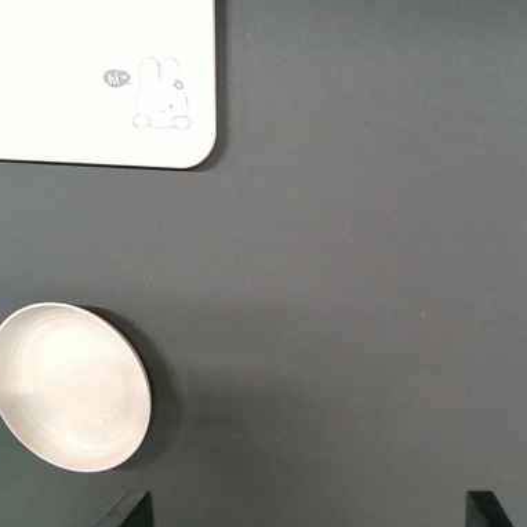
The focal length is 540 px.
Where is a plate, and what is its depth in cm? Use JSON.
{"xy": [69, 382], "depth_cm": 60.0}
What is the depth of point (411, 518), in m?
0.570
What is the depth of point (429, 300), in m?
0.505
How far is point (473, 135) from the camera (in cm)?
46.1
